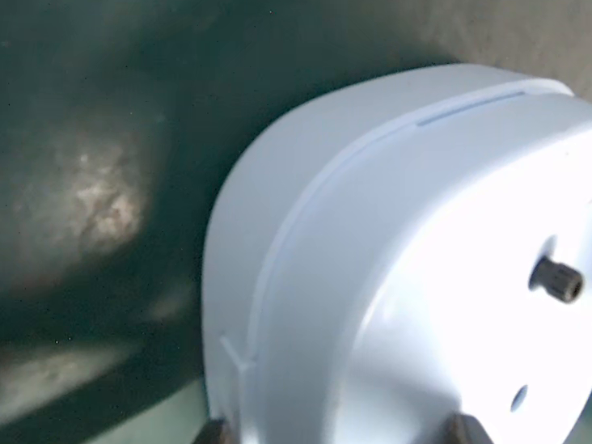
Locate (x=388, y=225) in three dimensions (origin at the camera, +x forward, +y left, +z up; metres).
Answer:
(0.074, -0.013, 0.000)

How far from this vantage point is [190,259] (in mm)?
94

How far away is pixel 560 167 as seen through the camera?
84 mm

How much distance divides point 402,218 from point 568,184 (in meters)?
0.035

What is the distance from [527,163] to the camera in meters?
0.079

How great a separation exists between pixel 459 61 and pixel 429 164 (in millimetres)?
47

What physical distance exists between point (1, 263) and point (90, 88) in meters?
0.025

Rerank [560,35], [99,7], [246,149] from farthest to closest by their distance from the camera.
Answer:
[560,35] > [246,149] > [99,7]

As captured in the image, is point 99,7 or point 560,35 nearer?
point 99,7

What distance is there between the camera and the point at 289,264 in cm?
8.1

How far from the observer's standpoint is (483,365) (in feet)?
0.305

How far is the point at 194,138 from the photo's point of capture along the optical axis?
0.277 feet

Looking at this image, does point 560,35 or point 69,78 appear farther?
point 560,35

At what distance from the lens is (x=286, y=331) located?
0.265ft

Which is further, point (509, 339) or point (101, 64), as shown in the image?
point (509, 339)

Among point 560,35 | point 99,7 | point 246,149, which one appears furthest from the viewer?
point 560,35

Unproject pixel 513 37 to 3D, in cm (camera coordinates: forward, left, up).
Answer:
(12.3, -5.2, 4.2)

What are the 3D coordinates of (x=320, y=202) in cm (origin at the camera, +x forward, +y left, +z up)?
(8.0, -0.4, 0.3)

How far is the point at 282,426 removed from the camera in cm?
8.4

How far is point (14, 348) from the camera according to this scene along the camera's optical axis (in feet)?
0.273

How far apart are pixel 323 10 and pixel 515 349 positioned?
0.216ft

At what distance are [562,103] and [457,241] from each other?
0.114 feet
